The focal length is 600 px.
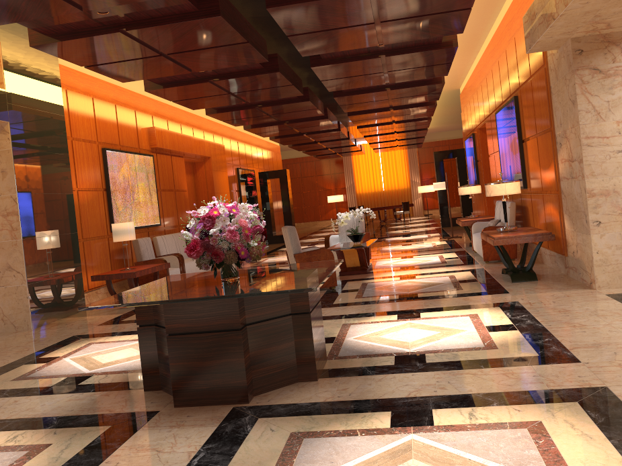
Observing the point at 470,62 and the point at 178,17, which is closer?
the point at 178,17

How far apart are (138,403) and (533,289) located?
15.2ft

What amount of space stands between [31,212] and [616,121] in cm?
730

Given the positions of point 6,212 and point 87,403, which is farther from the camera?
point 6,212

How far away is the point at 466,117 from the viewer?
16.3 m

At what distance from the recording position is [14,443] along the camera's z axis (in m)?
3.70

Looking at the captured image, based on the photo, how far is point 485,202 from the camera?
14.5 m

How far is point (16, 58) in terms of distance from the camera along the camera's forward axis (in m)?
7.99

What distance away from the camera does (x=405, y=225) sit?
76.3 feet

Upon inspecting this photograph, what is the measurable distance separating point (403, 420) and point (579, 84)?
461 centimetres

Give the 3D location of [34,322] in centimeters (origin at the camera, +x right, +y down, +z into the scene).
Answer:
(-364, 118, 793)

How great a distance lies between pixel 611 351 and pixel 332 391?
2.00 m

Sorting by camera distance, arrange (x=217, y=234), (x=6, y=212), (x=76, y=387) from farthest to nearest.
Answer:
(x=6, y=212)
(x=76, y=387)
(x=217, y=234)

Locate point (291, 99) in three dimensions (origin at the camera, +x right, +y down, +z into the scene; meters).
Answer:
(-0.39, -2.67, 11.80)

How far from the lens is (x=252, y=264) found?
1380cm

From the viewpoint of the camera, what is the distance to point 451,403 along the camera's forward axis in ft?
11.7

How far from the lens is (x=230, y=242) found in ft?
14.2

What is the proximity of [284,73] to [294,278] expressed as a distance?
5.82m

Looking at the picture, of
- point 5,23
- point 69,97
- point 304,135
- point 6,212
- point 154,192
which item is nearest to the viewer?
point 5,23

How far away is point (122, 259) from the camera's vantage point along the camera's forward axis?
416 inches

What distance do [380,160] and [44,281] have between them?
79.9 feet

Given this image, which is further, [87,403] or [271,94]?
[271,94]

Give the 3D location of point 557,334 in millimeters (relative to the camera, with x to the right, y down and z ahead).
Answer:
(1981, 818, 4822)
